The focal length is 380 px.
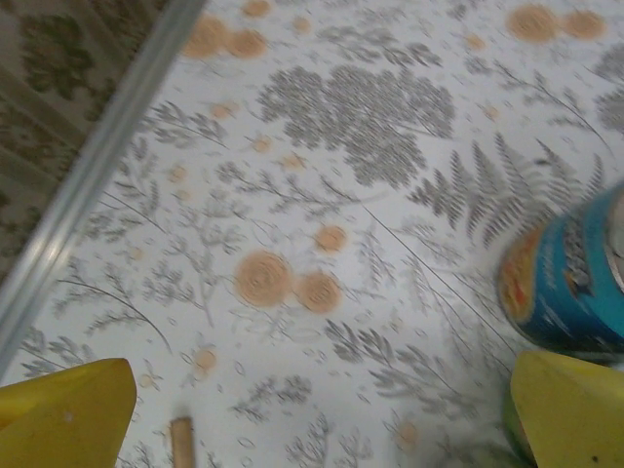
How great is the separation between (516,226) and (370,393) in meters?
0.155

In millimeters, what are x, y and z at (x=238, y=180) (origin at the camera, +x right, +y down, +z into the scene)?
(-59, -41, 290)

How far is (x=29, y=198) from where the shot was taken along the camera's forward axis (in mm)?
329

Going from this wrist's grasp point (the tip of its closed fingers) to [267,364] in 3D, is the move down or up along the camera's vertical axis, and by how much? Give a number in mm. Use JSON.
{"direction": "down", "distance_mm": 52}

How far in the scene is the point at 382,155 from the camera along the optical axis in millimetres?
290

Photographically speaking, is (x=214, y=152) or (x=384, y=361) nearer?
(x=384, y=361)

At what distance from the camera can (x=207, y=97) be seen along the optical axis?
312 millimetres

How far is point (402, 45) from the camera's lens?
0.316 m

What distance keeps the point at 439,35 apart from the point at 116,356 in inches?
13.90

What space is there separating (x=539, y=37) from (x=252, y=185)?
0.267 metres

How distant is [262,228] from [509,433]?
207mm

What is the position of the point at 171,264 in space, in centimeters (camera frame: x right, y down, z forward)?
(-10.5, 2.2, 27.5)

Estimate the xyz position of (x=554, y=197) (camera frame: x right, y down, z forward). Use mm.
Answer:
(174, -27, 274)

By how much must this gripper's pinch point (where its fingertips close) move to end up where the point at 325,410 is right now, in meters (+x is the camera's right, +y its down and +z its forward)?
(0.004, 0.079, 0.149)

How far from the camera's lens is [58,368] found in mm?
259

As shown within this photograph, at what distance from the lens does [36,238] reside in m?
0.324

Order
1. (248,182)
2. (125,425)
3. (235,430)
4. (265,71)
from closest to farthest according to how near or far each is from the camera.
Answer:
(125,425) < (235,430) < (248,182) < (265,71)

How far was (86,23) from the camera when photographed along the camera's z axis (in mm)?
325

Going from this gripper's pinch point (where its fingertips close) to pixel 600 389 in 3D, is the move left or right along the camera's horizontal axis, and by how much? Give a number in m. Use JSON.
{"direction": "right", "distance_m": 0.051}

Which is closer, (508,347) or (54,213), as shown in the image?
(508,347)

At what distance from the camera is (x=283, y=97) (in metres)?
0.308

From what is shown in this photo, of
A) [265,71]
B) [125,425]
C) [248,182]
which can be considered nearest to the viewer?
[125,425]

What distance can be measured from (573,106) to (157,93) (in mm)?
335

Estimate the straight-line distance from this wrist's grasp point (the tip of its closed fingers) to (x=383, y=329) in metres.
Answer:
0.170

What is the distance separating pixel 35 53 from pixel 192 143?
0.138 meters

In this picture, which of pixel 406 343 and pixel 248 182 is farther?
pixel 248 182

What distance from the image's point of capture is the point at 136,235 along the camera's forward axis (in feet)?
0.926
